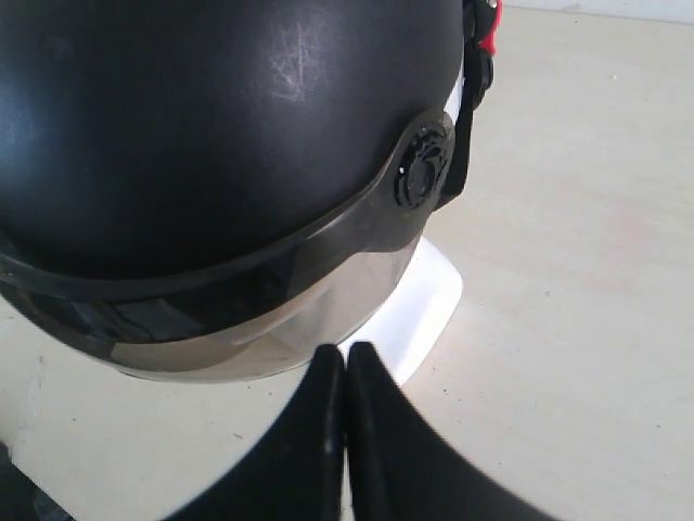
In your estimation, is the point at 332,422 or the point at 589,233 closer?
the point at 332,422

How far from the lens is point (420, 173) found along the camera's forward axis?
21.1 cm

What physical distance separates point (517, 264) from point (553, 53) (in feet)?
0.89

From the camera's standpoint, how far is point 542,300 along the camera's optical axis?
457mm

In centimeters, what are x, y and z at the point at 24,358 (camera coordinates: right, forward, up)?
(-34.6, 58.2, -12.9)

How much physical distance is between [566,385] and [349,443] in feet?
1.20

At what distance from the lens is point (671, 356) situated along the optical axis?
407 mm

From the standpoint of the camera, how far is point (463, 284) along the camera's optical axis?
485 millimetres

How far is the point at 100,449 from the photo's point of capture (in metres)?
0.50

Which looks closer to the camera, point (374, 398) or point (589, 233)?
point (374, 398)

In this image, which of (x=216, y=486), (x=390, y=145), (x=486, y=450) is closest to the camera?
(x=216, y=486)

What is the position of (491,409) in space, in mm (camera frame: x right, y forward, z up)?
(115, 423, -134)

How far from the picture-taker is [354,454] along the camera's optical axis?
3.85 inches

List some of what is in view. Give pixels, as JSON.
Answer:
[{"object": "black strap", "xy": [468, 130]}, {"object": "black helmet", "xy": [218, 121]}]

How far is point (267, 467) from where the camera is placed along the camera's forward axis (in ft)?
0.24

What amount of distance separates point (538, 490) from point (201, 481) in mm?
271

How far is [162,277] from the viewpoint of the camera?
184 millimetres

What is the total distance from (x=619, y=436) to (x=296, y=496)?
0.40m
